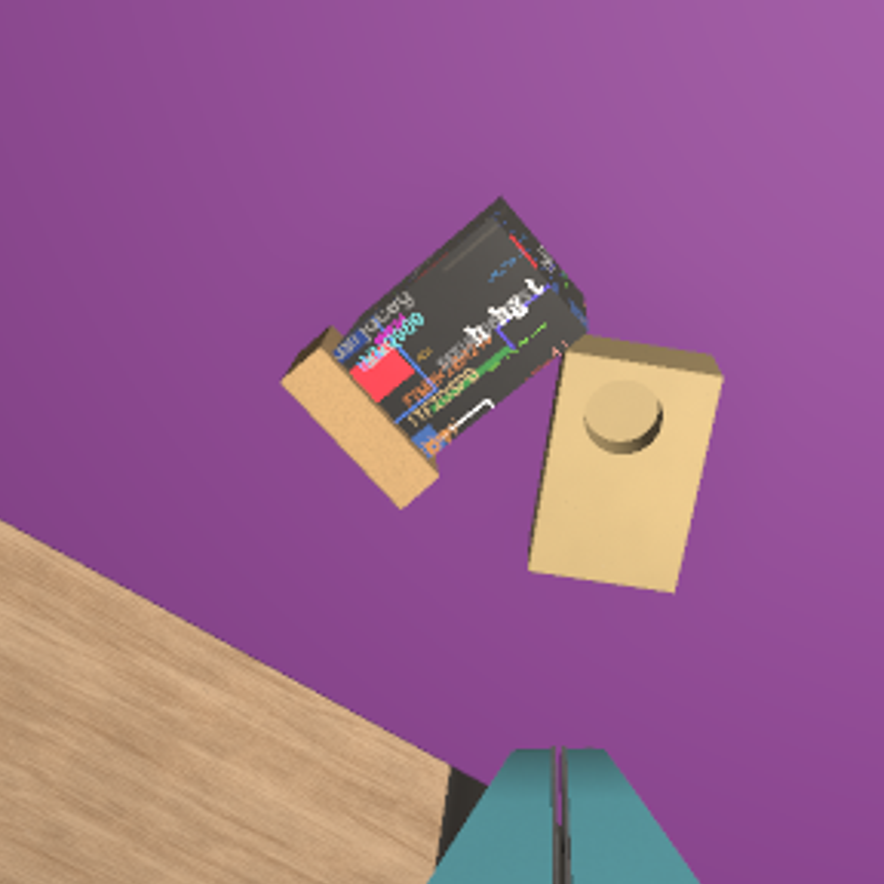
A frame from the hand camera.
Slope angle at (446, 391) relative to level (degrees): 0
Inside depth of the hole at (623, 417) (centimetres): 1.5
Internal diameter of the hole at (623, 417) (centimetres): 3.0
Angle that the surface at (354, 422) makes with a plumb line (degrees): 79
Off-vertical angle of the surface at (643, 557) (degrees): 90
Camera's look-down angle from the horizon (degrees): 70
